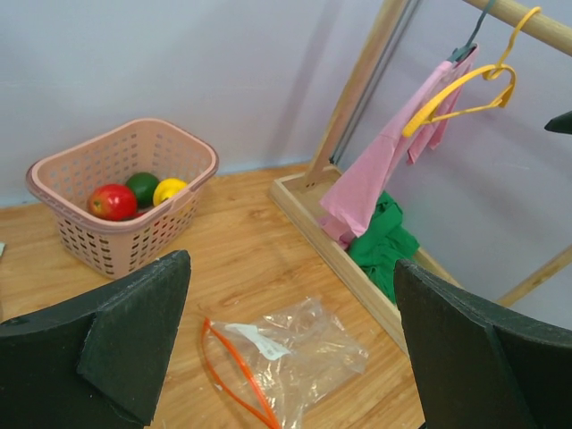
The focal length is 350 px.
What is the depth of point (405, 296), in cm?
13.1
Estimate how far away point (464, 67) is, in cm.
62.1
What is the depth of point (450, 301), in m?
0.094
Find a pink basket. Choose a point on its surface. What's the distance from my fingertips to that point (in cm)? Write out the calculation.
Where the fingertips would meet: at (289, 261), depth ≈ 14.9 cm
Pink basket: at (154, 147), depth ≈ 73.1 cm
Forward = object depth - fingertip depth = 73.1 - 14.9 = 58.2 cm
Right of the fingertips ≈ -28.8 cm
Down from the fingertips ≈ -16.7 cm
Total distance = √(forward² + right² + down²) = √(58.2² + (-28.8)² + (-16.7)²) = 67.0 cm
